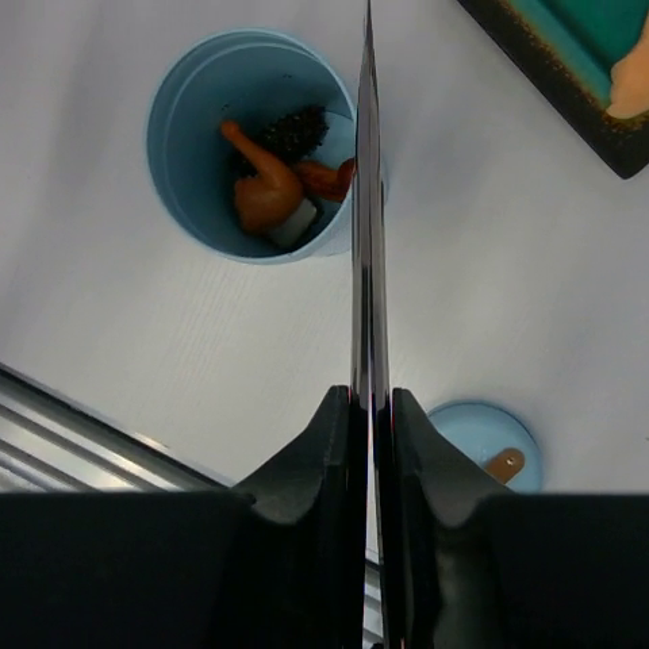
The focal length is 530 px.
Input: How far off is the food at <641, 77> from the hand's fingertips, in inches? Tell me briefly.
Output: 12.4 inches away.
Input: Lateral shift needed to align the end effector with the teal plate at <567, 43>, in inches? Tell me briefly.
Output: Should be 5.1 inches to the right.
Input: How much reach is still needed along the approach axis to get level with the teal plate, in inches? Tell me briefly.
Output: Still 11.5 inches.
